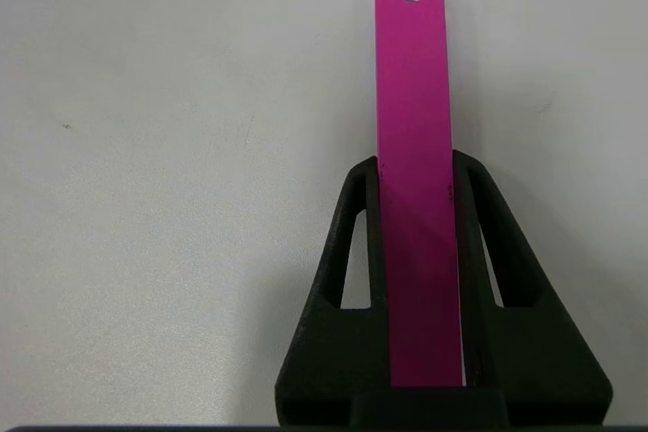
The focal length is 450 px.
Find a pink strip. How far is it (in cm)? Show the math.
Pixel: (415, 144)
Endpoints: (379, 175), (452, 172)
Apparent size = sqrt((452 - 379)^2 + (175 - 172)^2) = 73 px
Physical size ≈ 1.9 cm
Depth = focal length * physical size / apparent size = 450 * 1.9 / 73 = 11.7 cm
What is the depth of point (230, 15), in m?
0.138
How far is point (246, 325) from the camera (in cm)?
12.0
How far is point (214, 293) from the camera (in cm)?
12.1
